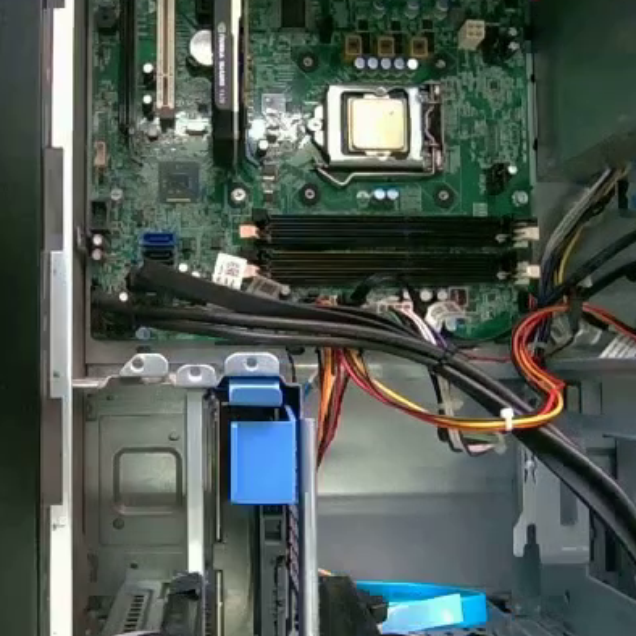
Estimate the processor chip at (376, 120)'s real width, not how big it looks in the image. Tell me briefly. 3.4 centimetres or so.
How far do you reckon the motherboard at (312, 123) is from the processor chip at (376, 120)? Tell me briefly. It's about 3.5 centimetres.
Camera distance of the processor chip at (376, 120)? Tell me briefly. The camera is 34.8 centimetres from the processor chip at (376, 120).
